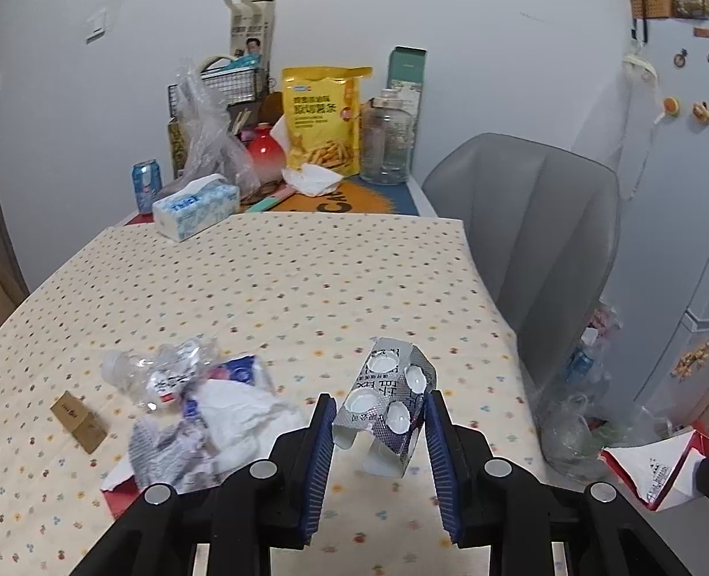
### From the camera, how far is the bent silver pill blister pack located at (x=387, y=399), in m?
Maybe 0.114 metres.

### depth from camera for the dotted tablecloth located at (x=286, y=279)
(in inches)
17.4 inches.

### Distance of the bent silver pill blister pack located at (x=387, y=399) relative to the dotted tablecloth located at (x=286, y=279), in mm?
I get 345 millimetres.

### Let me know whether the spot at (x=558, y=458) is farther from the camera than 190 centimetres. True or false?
False.

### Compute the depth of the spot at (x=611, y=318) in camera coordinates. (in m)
It's 0.997 metres away.

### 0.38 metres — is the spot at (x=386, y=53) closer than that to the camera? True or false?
False.

